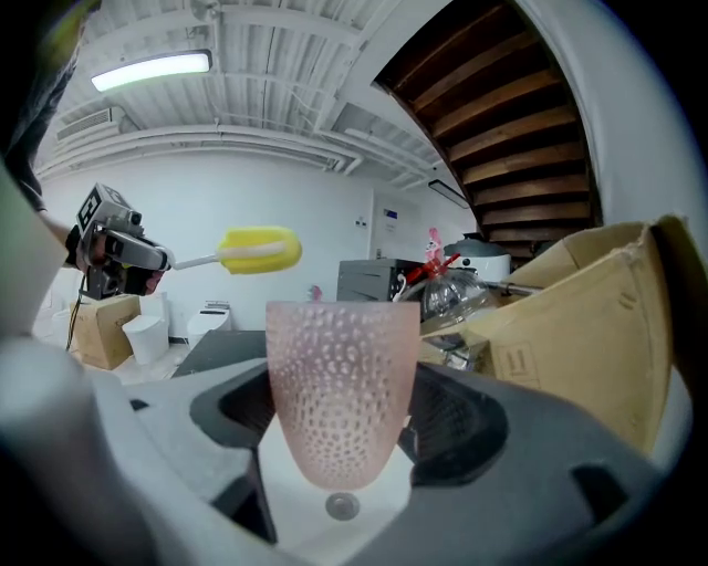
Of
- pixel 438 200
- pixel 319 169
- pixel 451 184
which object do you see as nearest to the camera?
pixel 319 169

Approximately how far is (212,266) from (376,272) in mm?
1993

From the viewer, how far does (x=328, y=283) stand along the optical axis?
2.284m

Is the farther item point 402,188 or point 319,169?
point 402,188

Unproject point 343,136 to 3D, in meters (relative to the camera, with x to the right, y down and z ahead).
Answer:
(-0.036, -1.606, 1.514)

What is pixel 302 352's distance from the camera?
67 mm

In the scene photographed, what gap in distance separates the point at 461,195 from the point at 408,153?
1.668 meters

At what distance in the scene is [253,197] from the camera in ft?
5.893

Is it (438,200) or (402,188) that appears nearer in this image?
(402,188)

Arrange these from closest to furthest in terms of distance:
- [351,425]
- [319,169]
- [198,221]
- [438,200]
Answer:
[351,425] → [198,221] → [319,169] → [438,200]

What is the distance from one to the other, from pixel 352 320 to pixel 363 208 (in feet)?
8.502

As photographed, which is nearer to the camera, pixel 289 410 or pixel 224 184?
pixel 289 410

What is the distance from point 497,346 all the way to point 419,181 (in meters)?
2.875

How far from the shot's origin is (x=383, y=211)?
2549 mm

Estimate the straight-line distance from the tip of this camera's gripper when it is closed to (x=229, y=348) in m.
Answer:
0.444

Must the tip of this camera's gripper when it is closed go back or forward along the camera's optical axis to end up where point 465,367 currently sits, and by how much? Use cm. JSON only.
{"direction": "forward", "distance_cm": 5.6}

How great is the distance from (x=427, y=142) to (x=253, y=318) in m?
2.998

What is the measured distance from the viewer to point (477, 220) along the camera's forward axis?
1553mm

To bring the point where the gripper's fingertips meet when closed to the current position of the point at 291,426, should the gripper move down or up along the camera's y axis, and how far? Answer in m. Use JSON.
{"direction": "down", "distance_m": 0.022}

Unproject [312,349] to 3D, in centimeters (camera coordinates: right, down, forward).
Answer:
(-1.4, 2.9, 6.7)

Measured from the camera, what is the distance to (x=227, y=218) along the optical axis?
169.7 cm

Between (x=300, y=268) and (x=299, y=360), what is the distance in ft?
6.998

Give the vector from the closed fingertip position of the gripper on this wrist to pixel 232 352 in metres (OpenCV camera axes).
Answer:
(-0.296, 0.138, 0.267)

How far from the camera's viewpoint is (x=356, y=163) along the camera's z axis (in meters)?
1.914

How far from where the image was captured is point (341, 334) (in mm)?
66

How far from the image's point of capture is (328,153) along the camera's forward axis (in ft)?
5.822

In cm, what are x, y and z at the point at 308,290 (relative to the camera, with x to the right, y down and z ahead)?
(-51.5, 12.9, 218.2)
